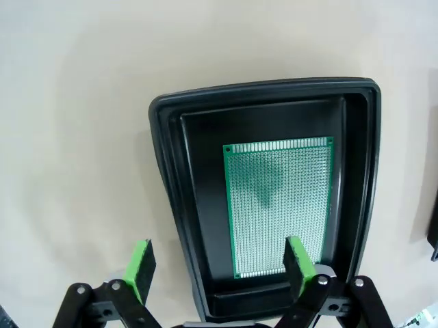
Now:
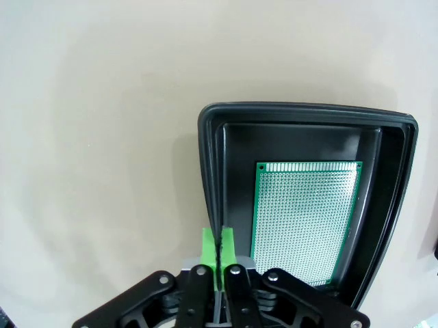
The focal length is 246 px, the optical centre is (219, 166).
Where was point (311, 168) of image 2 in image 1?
[279, 146]
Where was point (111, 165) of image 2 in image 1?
[90, 154]
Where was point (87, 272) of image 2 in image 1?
[75, 262]
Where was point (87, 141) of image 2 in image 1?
[68, 133]
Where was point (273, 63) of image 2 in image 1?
[234, 48]
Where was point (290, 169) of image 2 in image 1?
[257, 149]
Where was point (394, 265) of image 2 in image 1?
[384, 250]
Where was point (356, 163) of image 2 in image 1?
[327, 138]
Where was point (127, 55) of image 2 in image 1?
[100, 51]
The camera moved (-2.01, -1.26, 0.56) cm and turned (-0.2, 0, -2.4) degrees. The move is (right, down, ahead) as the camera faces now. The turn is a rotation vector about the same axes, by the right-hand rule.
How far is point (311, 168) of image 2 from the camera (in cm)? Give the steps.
Same point in image 1: (279, 146)
Lens distortion: too large to triangulate
Estimated depth ≈ 14.7 cm
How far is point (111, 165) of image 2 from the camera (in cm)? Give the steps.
Same point in image 1: (90, 154)
Lens distortion: too large to triangulate
Estimated depth ≈ 15.5 cm
